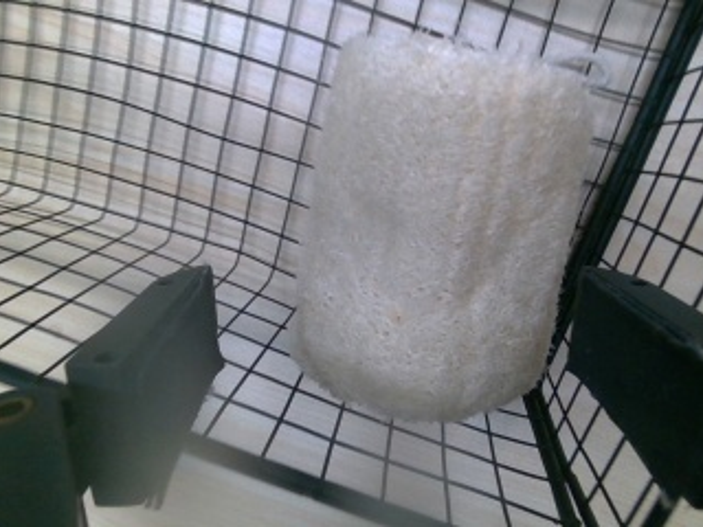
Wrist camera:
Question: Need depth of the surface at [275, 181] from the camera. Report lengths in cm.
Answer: 16.0 cm

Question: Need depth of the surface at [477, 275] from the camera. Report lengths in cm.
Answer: 9.5 cm

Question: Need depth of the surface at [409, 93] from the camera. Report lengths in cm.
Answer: 9.1 cm

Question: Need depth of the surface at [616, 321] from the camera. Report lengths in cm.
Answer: 8.1 cm

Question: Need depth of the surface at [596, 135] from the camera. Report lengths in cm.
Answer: 13.8 cm

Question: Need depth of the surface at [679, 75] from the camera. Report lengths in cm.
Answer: 12.8 cm

